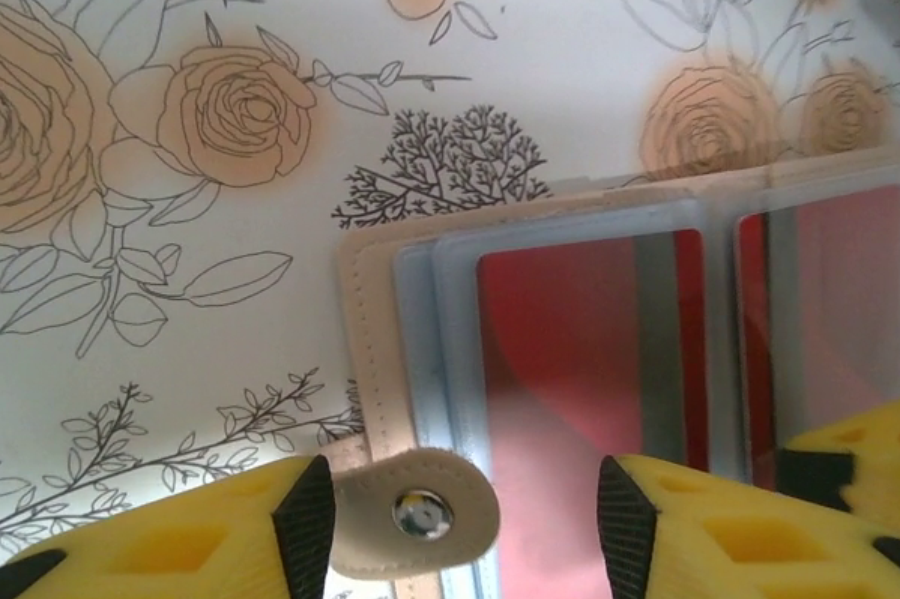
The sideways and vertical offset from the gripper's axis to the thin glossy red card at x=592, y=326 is one inch right and zero inches up.
